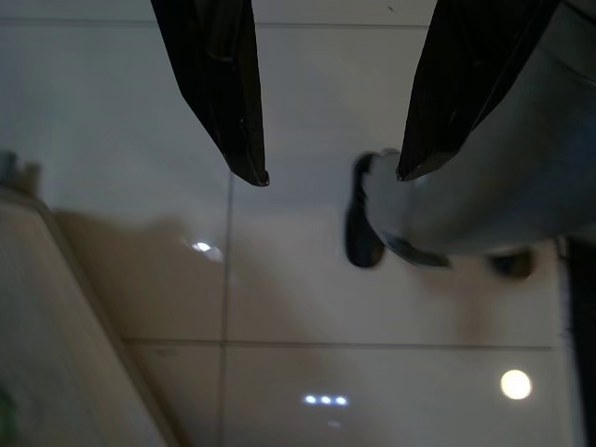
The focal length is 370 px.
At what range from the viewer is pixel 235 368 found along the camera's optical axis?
0.590 m

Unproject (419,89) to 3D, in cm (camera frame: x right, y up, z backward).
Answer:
(3.1, 3.6, -9.5)

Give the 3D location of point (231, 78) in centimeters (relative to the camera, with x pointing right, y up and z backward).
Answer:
(-1.3, 2.9, -7.0)

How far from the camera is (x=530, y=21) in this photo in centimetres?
6.3

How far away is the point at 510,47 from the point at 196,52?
56 millimetres

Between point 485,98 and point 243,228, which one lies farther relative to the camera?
point 243,228

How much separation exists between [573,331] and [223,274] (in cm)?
56.4

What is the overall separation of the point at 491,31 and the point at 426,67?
2.2cm

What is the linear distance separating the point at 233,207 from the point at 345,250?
0.198m

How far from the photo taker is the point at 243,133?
0.082 metres

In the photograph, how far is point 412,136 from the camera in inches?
4.05

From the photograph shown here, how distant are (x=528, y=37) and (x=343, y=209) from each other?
545 mm

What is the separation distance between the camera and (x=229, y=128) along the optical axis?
0.262 feet

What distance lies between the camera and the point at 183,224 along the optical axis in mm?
612

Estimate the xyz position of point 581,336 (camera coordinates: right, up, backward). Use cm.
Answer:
(44.5, -16.8, -57.5)

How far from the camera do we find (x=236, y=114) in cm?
7.7

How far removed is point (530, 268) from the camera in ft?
1.926

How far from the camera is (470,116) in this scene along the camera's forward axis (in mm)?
78
